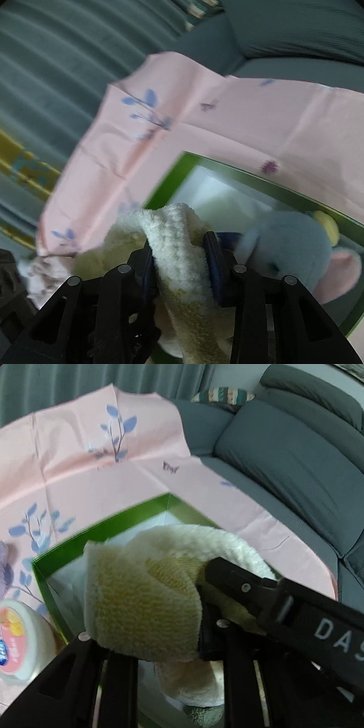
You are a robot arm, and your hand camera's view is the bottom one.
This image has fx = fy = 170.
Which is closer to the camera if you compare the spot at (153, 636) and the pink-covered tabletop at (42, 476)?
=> Pretty sure it's the spot at (153, 636).
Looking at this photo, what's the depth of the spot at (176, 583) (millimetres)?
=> About 86 mm from the camera.
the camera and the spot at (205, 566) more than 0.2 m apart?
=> No.
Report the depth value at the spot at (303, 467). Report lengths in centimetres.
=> Estimated at 43 cm.
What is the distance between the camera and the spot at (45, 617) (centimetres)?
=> 15 cm or so.
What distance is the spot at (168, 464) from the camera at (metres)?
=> It's 0.46 m away.
